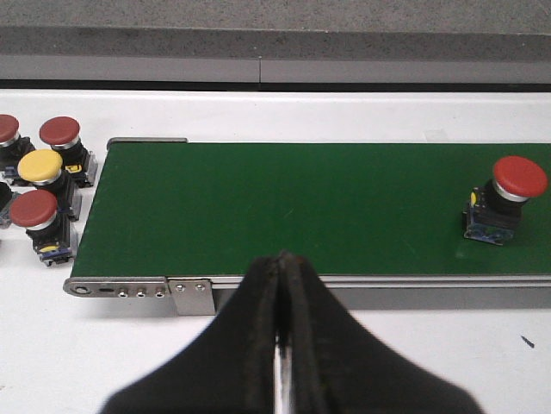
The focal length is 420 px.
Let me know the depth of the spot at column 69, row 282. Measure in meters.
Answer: 0.326 m.
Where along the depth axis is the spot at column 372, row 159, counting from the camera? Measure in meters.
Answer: 0.417 m.
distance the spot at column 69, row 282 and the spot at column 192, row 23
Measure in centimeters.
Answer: 32.5 cm.
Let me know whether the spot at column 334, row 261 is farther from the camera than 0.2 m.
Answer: Yes.
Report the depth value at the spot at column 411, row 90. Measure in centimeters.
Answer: 59.2 cm.
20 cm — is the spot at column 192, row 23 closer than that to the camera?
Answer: No.
